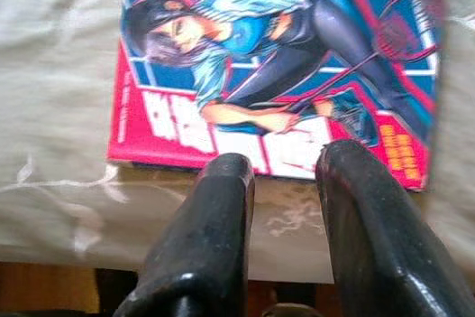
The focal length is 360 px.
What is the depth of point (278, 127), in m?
0.20
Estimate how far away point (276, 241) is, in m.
0.22
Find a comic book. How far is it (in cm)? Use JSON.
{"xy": [265, 76], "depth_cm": 20.5}
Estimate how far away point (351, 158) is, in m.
0.09
